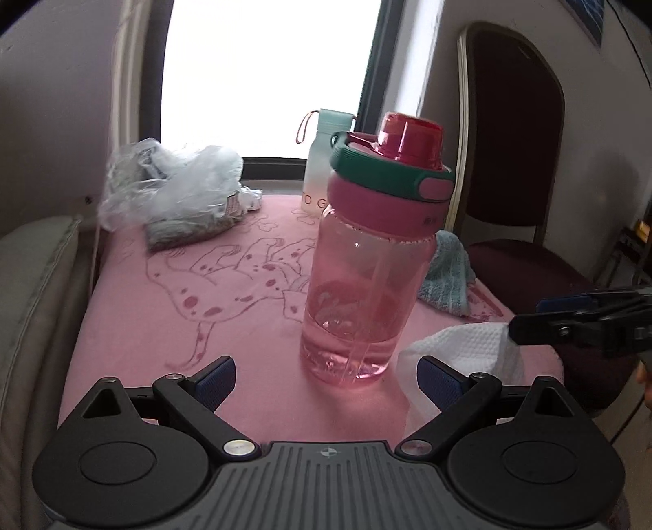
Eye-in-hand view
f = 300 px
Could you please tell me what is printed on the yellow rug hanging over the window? There is no yellow rug over the window, which looks bare and bright.
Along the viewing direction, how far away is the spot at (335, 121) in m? Somewhere near 0.395 m.
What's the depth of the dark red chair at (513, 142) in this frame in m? The camera is 0.506 m from the dark red chair at (513, 142).
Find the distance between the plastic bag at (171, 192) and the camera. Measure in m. The camera is 0.303 m from the plastic bag at (171, 192).
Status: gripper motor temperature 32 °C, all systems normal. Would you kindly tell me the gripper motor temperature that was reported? The reported gripper motor temperature is 32 °C.
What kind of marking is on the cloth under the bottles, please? Cartoon-like line drawings
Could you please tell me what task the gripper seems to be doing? The gripper seems to be approaching the items on the covered surface, perhaps to pick up the bottle.
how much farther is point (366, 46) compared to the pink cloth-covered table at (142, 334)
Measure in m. 0.302 m more distance.
